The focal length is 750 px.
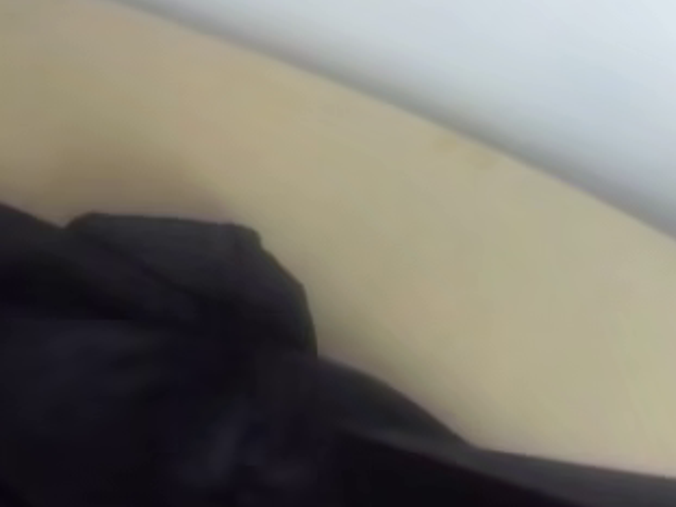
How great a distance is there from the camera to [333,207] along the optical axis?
0.414m

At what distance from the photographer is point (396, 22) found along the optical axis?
1.915 ft

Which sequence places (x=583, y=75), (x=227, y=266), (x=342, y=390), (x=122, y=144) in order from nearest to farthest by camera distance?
(x=342, y=390)
(x=227, y=266)
(x=122, y=144)
(x=583, y=75)

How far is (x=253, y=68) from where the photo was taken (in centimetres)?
49.8

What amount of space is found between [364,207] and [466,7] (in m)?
0.224

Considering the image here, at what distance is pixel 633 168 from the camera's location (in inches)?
22.07

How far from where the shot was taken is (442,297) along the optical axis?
381 millimetres

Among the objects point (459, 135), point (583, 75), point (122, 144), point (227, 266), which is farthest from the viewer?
point (583, 75)

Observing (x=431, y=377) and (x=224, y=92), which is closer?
(x=431, y=377)

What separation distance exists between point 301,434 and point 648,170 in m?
0.397

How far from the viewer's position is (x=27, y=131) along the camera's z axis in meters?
0.428

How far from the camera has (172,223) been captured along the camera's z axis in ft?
1.155

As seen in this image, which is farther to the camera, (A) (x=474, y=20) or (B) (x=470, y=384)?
(A) (x=474, y=20)

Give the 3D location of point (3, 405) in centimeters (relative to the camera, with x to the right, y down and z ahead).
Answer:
(-13.2, 6.3, 27.5)

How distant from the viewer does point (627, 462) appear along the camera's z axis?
0.329 metres

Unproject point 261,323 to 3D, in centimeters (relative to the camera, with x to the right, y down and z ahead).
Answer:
(-3.4, 3.1, 33.5)

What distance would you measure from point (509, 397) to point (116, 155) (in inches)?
10.13

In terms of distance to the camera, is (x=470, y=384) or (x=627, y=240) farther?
(x=627, y=240)

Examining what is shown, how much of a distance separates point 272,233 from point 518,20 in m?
0.277

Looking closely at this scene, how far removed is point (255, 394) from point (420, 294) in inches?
4.62

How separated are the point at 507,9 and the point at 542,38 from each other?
33 millimetres

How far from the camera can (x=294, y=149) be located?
1.459ft

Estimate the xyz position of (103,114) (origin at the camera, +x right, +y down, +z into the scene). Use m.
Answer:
(-0.145, -0.088, 0.446)
